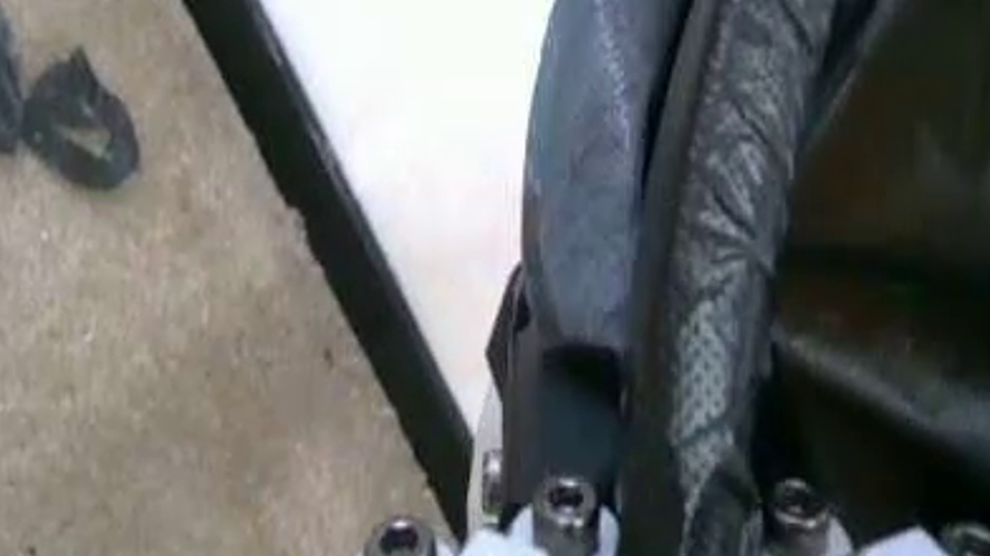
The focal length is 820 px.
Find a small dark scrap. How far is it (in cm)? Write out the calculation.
Pixel: (77, 125)
Endpoints: (42, 158), (117, 99)
Size in the image = sqrt((117 - 42)^2 + (158 - 99)^2) = 95 px
Real size ≈ 5.3 cm
Depth = focal length * real size / size in the image = 820 * 5.3 / 95 = 45.7 cm
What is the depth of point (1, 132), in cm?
43.7
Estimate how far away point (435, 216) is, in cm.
55.2
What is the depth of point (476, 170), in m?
0.530
